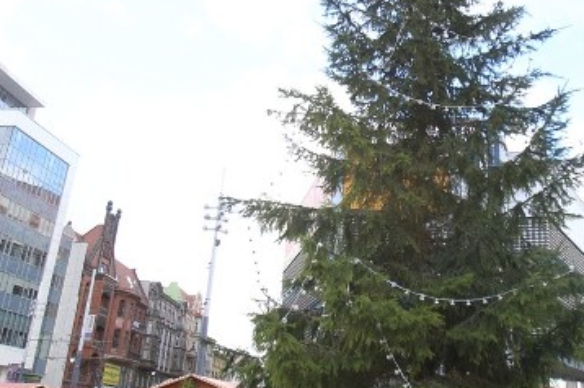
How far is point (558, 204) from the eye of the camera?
27.0 ft

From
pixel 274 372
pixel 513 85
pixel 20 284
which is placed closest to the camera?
pixel 274 372

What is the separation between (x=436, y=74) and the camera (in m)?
9.11

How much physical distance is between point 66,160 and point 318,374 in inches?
2905

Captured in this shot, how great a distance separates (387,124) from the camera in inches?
362

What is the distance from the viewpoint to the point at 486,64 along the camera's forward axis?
9.36 metres

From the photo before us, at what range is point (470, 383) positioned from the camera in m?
7.69

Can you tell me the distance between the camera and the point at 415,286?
7.87 meters

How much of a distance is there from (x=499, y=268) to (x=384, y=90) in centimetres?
313

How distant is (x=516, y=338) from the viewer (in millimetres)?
7620

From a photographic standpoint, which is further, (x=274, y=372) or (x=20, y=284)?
(x=20, y=284)

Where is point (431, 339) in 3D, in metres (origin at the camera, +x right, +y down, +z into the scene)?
(1.89, 1.92, 7.86)

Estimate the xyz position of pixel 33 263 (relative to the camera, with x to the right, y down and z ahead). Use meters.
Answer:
(-25.70, 7.11, 71.43)

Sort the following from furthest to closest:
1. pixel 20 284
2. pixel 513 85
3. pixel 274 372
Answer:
pixel 20 284 → pixel 513 85 → pixel 274 372

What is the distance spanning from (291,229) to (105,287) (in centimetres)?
7489

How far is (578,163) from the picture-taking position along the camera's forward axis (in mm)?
8015

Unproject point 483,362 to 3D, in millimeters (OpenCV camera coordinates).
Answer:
(2645, 2297, 7978)

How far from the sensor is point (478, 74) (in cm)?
935

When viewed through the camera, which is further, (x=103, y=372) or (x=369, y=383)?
(x=103, y=372)

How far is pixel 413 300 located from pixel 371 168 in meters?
1.95

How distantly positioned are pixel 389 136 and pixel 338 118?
3.46 ft

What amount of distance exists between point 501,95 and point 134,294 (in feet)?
261
